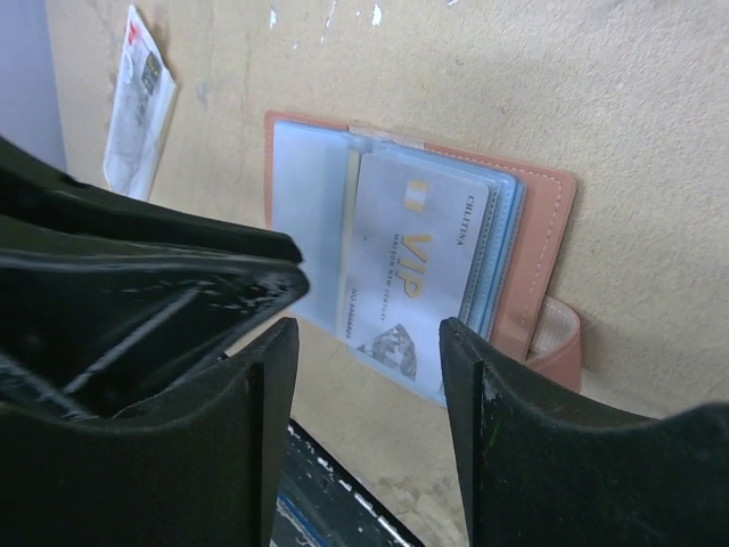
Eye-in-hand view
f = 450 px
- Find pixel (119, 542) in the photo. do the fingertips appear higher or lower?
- In the photo, the fingertips appear higher than pixel (119, 542).
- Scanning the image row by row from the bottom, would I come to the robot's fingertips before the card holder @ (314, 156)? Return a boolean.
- True.
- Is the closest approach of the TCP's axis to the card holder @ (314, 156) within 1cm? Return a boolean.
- False
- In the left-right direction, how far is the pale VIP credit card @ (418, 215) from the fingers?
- Relative to the jaws, the side-to-side position of the pale VIP credit card @ (418, 215) is 1.8cm to the right.
